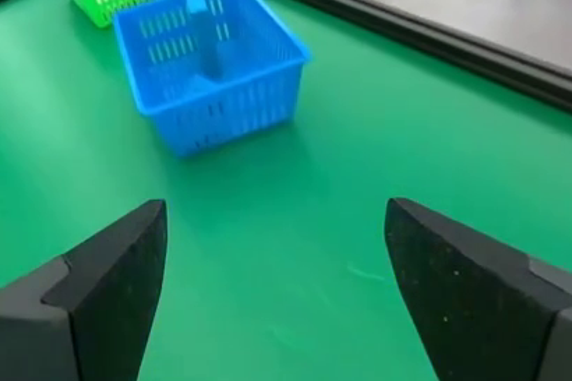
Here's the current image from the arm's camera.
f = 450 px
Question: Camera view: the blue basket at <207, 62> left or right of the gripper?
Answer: left

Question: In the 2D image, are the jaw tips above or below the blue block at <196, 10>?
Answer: below

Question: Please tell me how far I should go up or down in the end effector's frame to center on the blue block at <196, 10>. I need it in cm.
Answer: 2.7 centimetres up

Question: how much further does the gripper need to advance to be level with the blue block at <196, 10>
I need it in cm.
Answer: 25.6 centimetres

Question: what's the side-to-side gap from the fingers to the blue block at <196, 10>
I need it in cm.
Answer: 3.6 centimetres left

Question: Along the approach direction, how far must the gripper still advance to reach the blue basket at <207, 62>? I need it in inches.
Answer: 10.8 inches

